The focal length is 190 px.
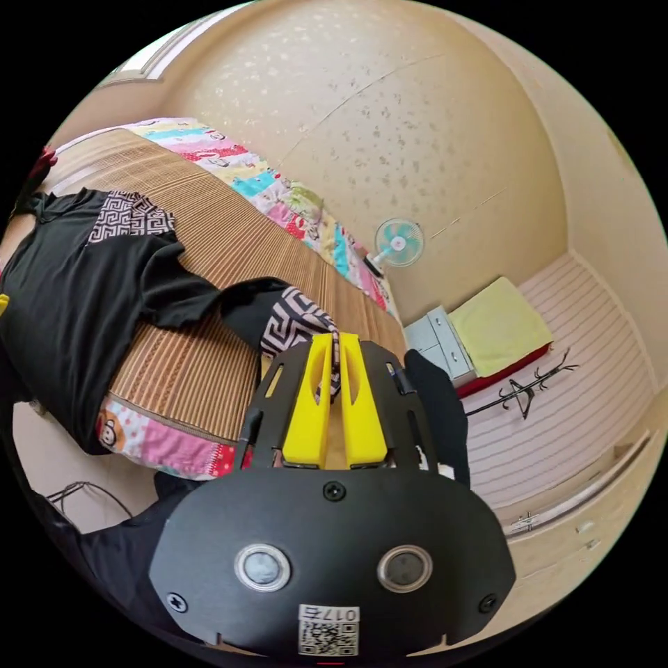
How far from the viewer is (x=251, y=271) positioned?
0.600 metres

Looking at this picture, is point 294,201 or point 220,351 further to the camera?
point 294,201

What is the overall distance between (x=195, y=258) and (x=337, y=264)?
0.878 m

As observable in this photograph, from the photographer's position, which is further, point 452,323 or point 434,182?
point 452,323

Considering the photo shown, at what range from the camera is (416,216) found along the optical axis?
5.023ft

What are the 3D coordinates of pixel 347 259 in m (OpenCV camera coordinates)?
(0.100, -0.583, 1.352)

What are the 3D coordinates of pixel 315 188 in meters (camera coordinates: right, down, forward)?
(-0.163, -1.335, 1.419)

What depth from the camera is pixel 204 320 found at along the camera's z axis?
1.313ft

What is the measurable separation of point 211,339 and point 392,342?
0.993 metres

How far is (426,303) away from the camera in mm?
2244

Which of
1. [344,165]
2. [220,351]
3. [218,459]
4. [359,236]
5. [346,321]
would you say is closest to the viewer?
[218,459]

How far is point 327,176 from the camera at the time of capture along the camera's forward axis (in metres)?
1.334

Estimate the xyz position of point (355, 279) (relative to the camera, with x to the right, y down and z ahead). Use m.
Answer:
(0.141, -0.400, 1.247)

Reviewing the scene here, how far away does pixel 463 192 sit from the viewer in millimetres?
1252

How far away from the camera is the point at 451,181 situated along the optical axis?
1.213 m

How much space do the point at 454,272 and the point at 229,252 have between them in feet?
7.347

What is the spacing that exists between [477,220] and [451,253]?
0.468m

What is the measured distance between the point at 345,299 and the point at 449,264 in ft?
5.265

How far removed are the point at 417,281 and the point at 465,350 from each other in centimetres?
93.3

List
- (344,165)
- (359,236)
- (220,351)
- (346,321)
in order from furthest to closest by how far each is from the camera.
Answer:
(359,236) → (344,165) → (346,321) → (220,351)

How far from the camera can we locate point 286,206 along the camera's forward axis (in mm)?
1120

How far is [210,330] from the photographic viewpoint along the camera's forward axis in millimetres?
402

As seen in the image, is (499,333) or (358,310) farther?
(499,333)
